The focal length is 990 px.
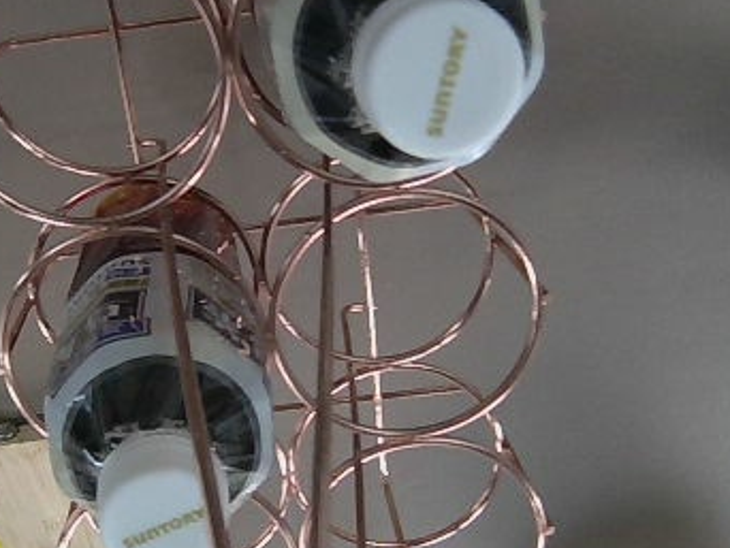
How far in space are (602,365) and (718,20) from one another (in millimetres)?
203

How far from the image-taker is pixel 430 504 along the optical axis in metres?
0.643

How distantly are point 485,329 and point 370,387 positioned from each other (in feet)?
0.243

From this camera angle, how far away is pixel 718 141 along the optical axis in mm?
515

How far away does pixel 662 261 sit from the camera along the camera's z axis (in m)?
0.553

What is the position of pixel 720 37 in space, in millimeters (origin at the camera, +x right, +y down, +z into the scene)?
(161, -108, 483)

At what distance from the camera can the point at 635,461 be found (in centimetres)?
63.9

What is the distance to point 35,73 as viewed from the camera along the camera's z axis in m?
0.452

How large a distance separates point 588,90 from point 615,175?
51 mm

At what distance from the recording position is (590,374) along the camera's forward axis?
0.593 meters

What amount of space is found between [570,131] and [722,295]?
0.142m

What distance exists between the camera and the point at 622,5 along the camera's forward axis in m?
0.469

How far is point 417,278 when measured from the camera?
0.541 meters

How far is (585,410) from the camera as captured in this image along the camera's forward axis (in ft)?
2.000

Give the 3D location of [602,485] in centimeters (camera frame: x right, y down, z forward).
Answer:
(15.0, 13.5, 64.8)

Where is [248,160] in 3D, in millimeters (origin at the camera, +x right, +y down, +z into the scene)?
(-57, -56, 489)
